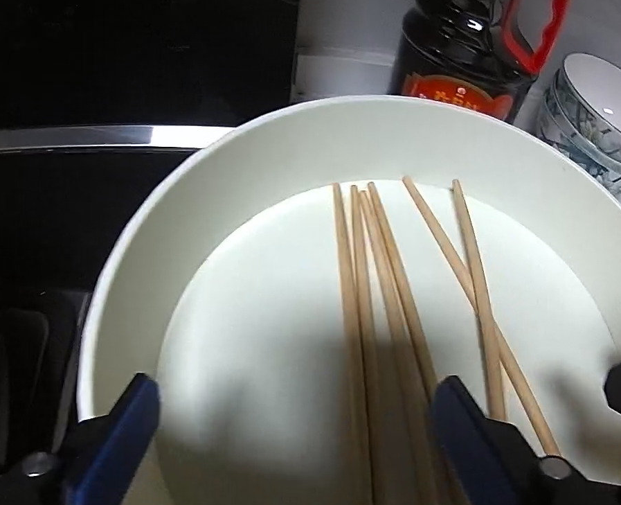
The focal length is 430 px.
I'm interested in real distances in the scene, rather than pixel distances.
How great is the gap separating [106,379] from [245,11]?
21.6 cm

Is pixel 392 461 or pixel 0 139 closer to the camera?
pixel 392 461

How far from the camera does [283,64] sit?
258 millimetres

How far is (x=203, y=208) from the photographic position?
7.65 inches

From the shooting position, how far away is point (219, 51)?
24.9cm

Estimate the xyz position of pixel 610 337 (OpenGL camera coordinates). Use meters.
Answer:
(0.188, -0.050, -0.214)

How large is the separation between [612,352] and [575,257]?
0.07 meters

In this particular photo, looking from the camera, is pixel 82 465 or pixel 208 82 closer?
pixel 82 465

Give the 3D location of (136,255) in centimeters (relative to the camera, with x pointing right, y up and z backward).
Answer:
(-6.7, -0.1, -15.4)

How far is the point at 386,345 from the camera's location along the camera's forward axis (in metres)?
0.20

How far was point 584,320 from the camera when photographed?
0.22 meters

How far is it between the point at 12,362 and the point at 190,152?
0.611ft

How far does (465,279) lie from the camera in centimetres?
22.3

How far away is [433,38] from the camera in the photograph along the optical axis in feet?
0.76

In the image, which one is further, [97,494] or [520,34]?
[520,34]

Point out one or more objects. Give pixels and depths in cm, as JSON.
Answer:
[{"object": "plate", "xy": [131, 276], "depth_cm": 15.2}]

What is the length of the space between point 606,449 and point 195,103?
0.34m

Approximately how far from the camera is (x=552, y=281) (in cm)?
23.3
